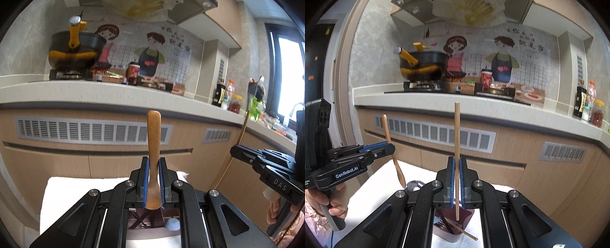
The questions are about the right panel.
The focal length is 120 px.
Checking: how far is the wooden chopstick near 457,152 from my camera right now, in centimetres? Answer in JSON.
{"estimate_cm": 11.8}

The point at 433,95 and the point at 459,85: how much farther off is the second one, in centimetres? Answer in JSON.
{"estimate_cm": 53.7}

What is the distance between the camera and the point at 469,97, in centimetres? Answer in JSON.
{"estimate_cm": 34.0}

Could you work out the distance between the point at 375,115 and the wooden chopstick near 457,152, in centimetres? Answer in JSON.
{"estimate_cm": 58.4}

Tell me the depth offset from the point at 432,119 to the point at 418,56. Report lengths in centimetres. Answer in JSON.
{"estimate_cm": 7.3}

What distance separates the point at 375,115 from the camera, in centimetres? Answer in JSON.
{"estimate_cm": 50.4}

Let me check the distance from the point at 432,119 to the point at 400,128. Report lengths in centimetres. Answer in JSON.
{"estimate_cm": 17.5}

